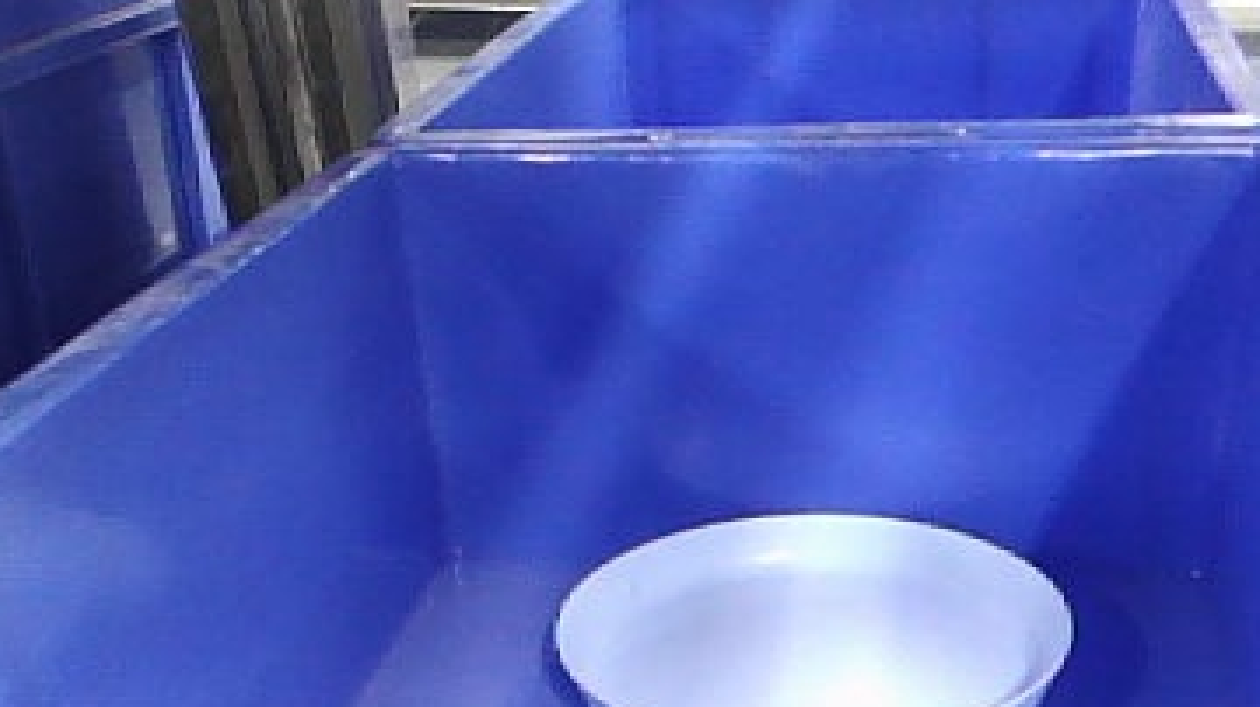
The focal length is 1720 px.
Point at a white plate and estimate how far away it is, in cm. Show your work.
Position in the image: (820, 649)
Edge pixels: (558, 649), (1069, 649)
Apparent size = 1069 − 558 = 511 px
Physical size ≈ 17.6 cm
Depth = focal length × physical size / apparent size = 1720 × 17.6 / 511 = 59.2 cm
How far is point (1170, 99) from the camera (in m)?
0.853
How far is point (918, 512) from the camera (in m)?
0.693
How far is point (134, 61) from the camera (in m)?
0.871
